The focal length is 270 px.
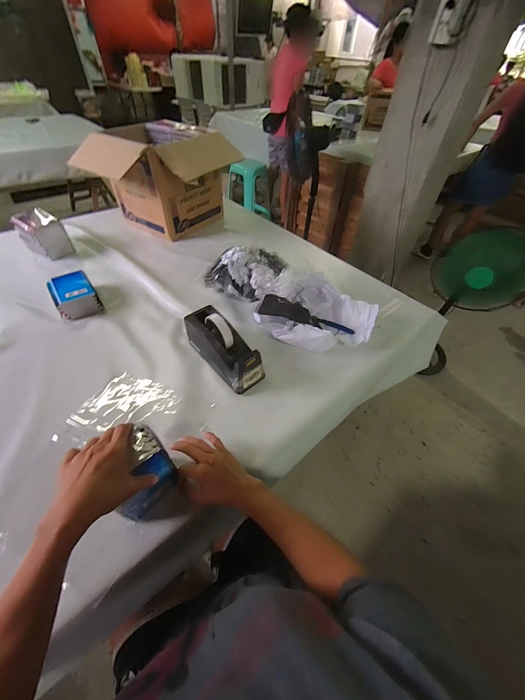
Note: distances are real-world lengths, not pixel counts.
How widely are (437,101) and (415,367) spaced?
94.3cm

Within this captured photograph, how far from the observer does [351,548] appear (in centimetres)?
103.5

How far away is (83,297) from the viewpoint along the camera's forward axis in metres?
0.687

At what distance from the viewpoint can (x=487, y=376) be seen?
5.621 feet

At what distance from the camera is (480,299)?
1296 millimetres

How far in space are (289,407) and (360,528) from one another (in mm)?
888

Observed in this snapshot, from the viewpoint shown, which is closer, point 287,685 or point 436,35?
point 287,685

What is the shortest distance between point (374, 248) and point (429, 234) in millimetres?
1323

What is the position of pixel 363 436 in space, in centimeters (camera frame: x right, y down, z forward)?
(50.6, 43.3, 133.3)

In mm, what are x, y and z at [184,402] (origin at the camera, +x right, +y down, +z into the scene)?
(-163, 109, 556)

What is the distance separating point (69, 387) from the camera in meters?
0.567

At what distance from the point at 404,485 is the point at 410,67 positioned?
63.60 inches

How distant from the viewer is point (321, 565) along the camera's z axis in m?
0.336

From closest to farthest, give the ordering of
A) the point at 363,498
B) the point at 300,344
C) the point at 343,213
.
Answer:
1. the point at 300,344
2. the point at 363,498
3. the point at 343,213

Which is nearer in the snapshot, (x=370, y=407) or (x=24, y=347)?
(x=24, y=347)

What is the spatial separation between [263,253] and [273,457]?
0.508 metres

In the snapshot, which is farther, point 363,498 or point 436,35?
point 363,498

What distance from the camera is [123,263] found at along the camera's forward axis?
83.5cm

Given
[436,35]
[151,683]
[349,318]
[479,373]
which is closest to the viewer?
[151,683]

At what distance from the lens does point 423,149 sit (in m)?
1.030

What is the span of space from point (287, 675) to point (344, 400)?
1.551 feet

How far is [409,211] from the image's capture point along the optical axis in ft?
3.844

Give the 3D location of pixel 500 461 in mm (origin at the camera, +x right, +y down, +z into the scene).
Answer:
(1150, 538, 1283)
